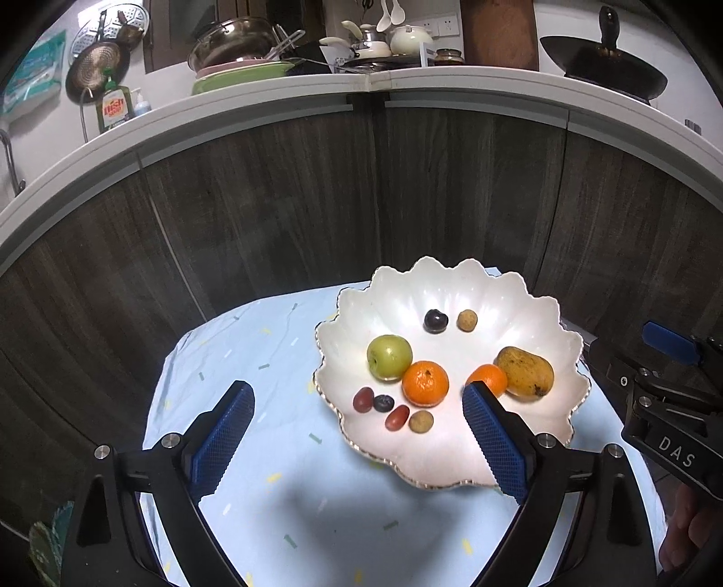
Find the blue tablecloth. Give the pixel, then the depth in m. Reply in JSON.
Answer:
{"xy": [253, 352], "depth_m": 0.348}

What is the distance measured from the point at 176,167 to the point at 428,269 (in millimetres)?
390

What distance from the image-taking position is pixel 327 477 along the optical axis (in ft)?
0.739

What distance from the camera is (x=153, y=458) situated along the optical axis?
5.6 centimetres

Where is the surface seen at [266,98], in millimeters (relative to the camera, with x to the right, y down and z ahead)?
(-140, -317, 318)

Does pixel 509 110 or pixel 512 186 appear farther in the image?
pixel 512 186

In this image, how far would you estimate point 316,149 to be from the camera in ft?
1.469

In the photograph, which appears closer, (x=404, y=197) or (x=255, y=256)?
(x=255, y=256)

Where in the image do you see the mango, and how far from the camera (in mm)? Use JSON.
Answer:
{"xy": [525, 371], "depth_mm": 238}

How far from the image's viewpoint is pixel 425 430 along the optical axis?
24.1 cm

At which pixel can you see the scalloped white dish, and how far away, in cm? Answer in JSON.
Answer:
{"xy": [533, 316], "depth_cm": 29.3}

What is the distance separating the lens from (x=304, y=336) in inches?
14.41

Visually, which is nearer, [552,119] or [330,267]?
[552,119]

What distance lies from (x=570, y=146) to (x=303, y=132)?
1.410ft

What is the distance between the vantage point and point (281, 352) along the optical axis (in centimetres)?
34.7

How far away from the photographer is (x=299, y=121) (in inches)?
15.54

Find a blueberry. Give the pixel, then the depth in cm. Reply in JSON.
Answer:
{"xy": [383, 403], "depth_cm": 26.3}

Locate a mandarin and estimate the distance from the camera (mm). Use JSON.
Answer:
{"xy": [425, 383], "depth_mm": 252}

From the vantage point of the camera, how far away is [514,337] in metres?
0.309

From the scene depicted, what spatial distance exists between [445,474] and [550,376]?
142 millimetres

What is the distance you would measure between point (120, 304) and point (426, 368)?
44.9 cm

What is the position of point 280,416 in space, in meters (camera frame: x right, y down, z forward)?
(-0.084, 0.120, 0.277)
